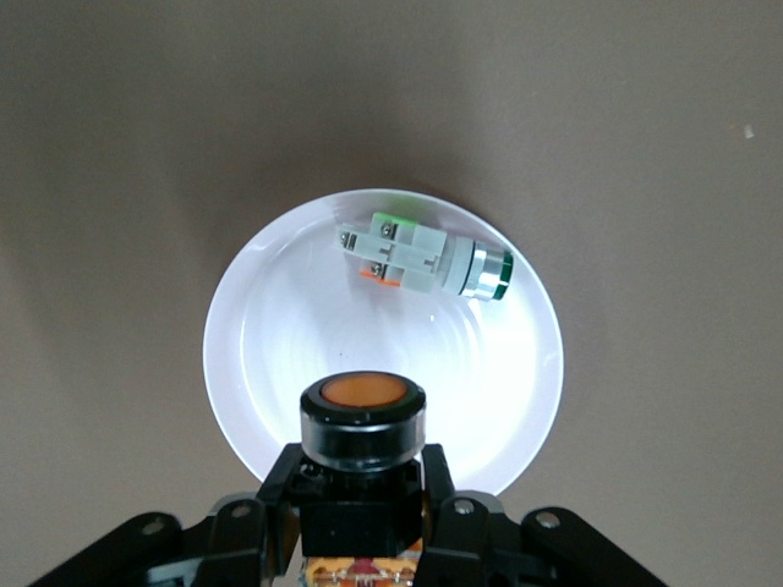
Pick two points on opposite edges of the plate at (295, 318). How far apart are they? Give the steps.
Actual size: about 18.1 cm
Opposite edges: (205, 327), (562, 348)
Apparent size = sqrt((562 - 205)^2 + (348 - 327)^2) = 358 px
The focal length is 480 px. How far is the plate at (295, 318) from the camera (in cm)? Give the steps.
Distance = focal length * actual size / apparent size = 480 * 18.1 / 358 = 24.3 cm
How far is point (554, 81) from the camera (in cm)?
22.4
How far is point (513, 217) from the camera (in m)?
0.238
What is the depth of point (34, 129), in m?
0.242
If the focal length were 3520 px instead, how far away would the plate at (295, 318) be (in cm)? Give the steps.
Distance = focal length * actual size / apparent size = 3520 * 18.1 / 358 = 178.0 cm
